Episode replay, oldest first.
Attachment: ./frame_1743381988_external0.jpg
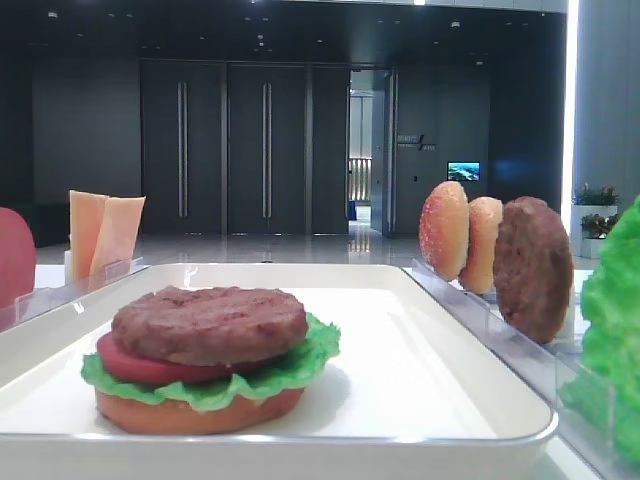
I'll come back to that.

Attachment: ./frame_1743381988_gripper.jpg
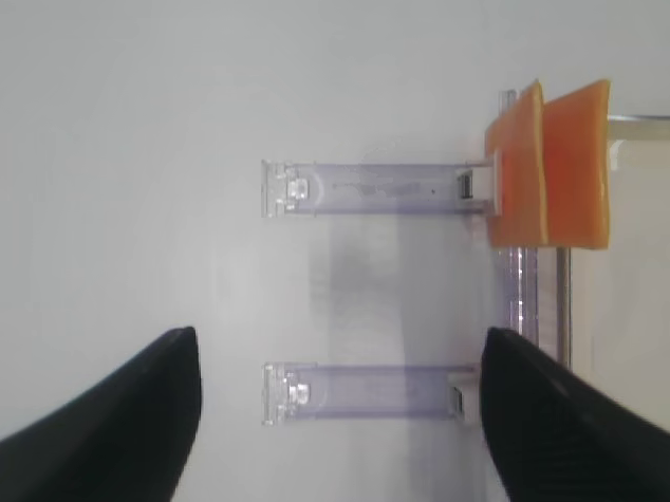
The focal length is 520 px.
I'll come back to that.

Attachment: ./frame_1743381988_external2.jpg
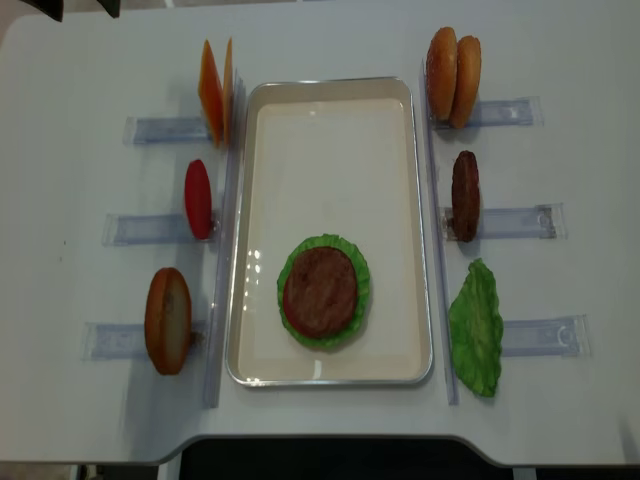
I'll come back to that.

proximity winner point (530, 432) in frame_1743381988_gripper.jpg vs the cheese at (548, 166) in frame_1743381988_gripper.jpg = Point (530, 432) in frame_1743381988_gripper.jpg
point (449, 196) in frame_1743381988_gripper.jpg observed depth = 360 mm
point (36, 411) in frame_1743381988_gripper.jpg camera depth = 362 mm
